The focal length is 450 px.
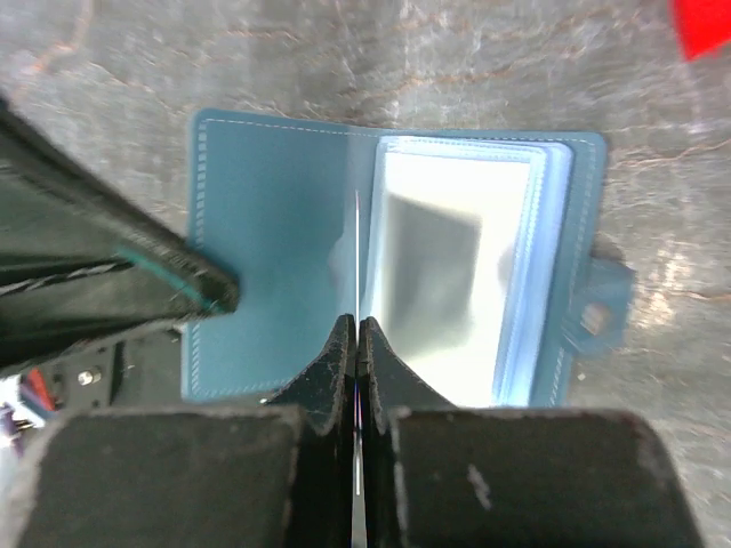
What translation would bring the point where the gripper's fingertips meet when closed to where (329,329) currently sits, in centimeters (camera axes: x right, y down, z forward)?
(-1.2, 0.4, 3.3)

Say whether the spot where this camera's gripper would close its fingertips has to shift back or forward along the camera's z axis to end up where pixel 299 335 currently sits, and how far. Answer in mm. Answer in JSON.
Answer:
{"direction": "forward", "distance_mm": 26}

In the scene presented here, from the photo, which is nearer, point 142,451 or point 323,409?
point 142,451

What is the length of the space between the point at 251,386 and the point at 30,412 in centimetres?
27.2

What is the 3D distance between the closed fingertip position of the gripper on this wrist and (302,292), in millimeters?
32

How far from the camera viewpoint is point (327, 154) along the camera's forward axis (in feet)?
0.53

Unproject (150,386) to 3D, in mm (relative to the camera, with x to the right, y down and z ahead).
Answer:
(-128, 66, 267)

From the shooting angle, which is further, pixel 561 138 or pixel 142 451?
pixel 561 138

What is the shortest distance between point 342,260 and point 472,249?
5.0cm

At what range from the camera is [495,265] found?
160 mm

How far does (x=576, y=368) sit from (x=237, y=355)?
0.12m

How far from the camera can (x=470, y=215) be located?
6.43 inches

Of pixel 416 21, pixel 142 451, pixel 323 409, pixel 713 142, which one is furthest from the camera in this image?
pixel 416 21

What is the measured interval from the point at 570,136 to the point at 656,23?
40 millimetres

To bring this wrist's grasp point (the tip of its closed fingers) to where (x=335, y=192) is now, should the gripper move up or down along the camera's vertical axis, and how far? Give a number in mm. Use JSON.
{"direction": "up", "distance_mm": 49}

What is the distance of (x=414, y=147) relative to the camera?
17.2cm

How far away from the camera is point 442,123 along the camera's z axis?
172 millimetres

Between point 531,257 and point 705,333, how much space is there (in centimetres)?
6.1

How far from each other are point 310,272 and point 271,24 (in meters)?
0.12

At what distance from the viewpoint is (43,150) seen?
0.12 metres

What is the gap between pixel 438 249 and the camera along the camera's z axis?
0.17 metres

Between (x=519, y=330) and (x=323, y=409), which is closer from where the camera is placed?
(x=323, y=409)

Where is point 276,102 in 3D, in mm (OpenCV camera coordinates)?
(-39, -79, 202)

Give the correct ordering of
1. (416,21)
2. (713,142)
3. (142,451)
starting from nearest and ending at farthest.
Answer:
(142,451), (713,142), (416,21)

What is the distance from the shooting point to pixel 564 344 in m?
0.16

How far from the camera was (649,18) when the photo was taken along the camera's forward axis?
13.9cm

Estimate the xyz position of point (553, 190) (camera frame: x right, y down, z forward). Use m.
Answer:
(0.063, -0.028, 0.147)
